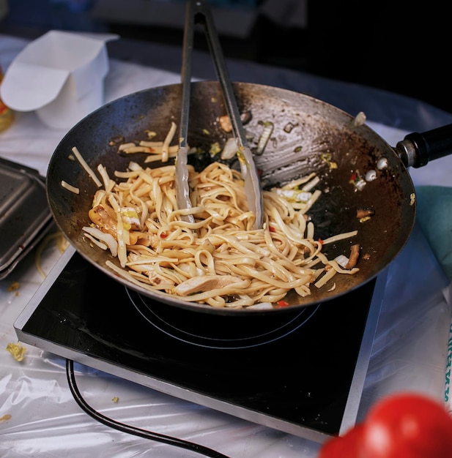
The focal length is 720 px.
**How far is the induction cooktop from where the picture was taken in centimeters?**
59.6

